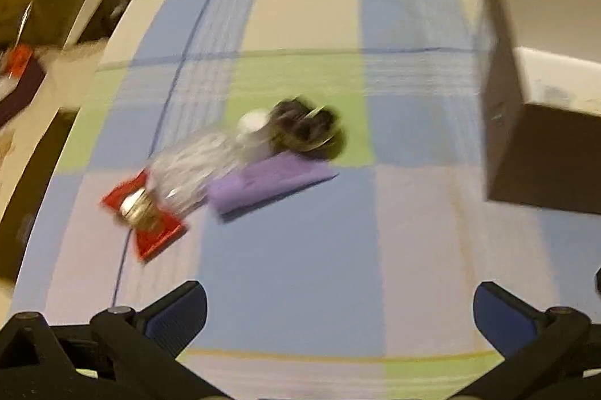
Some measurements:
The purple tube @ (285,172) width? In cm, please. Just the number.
3.3

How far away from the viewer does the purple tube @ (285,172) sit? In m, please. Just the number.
0.362

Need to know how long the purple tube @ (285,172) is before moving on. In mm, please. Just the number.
107

